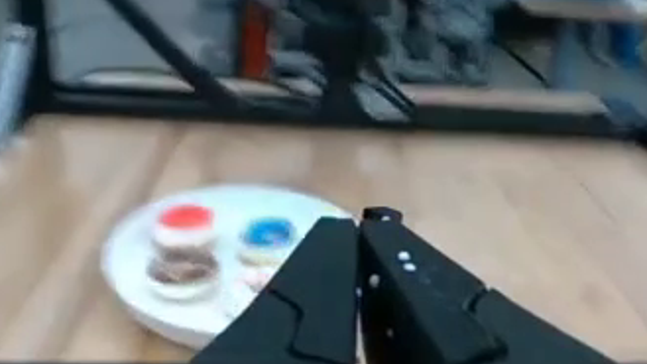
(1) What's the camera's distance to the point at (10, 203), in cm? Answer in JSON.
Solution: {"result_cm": 54.2}
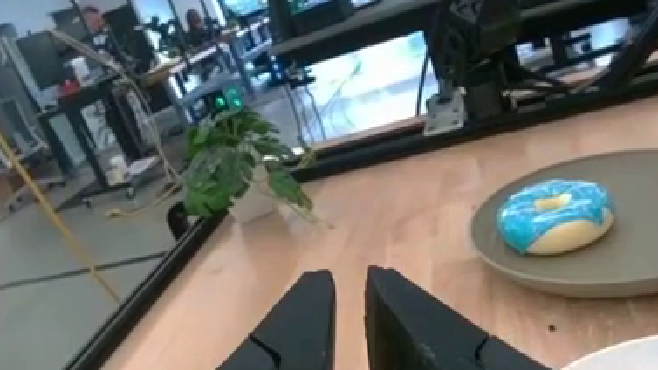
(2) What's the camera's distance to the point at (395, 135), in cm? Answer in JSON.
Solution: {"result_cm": 76.9}
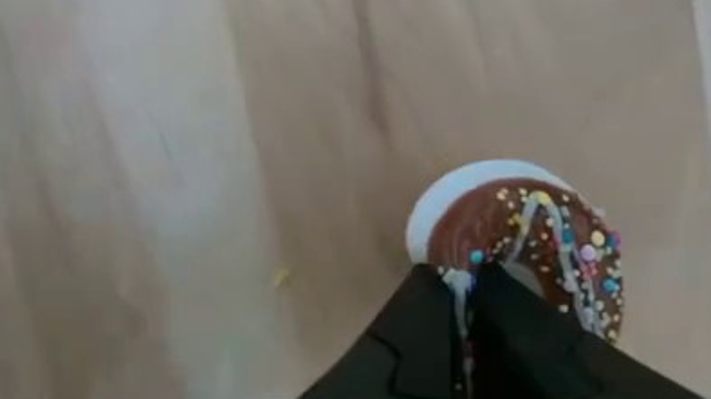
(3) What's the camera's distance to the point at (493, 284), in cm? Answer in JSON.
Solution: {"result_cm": 9.1}
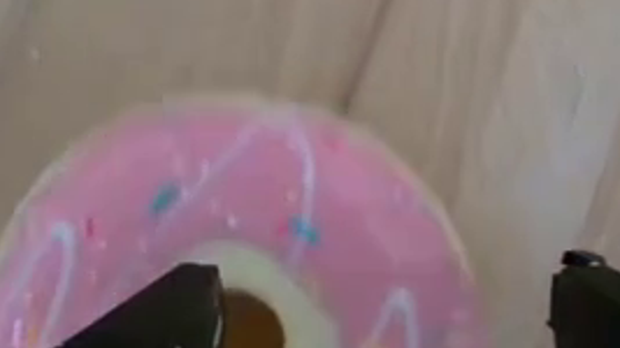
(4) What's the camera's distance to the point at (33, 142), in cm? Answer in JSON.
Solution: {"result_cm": 14.5}
